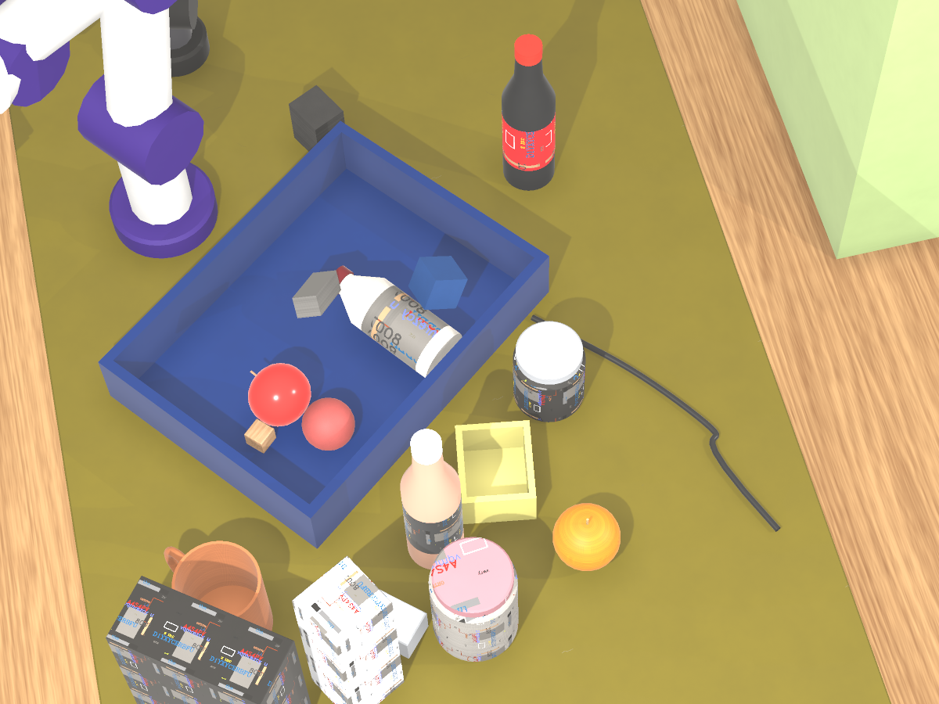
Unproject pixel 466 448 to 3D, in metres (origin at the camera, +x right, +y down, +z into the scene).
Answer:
(-0.003, 0.104, 2.212)

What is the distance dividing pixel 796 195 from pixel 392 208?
1058mm

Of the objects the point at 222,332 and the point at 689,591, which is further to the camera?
the point at 222,332

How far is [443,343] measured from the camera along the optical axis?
220.5 cm

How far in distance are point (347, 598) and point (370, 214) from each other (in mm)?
599

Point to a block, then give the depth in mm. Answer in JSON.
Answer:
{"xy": [314, 116], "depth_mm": 2366}

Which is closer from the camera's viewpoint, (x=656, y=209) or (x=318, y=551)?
(x=318, y=551)

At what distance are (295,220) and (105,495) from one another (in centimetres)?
39.5

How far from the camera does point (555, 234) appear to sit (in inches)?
92.76

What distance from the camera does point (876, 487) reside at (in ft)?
9.791

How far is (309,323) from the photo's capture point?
230.2cm

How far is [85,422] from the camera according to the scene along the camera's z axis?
7.385ft

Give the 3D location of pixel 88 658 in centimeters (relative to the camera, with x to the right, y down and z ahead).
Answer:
(-53.4, 42.9, 288.6)

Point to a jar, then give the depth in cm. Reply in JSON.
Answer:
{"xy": [474, 599], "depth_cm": 199.8}

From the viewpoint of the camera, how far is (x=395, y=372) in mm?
2268

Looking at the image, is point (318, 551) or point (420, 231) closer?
point (318, 551)

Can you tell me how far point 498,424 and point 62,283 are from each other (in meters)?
0.542

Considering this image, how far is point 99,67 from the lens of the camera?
2.493 meters

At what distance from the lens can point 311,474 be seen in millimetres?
2208
